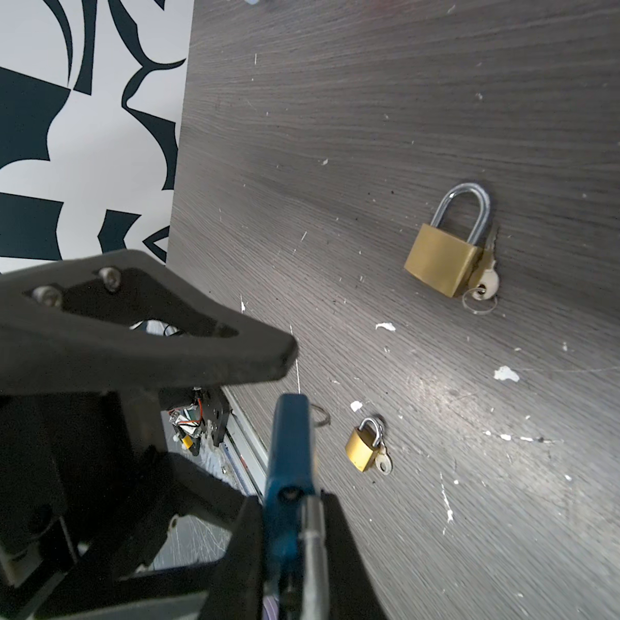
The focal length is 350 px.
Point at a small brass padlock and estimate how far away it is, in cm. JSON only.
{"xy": [366, 442], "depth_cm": 23.2}
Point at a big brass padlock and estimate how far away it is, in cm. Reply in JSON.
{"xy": [442, 261], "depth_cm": 18.5}
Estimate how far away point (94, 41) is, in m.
0.533
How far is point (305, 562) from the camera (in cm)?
6.7
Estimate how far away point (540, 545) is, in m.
0.156
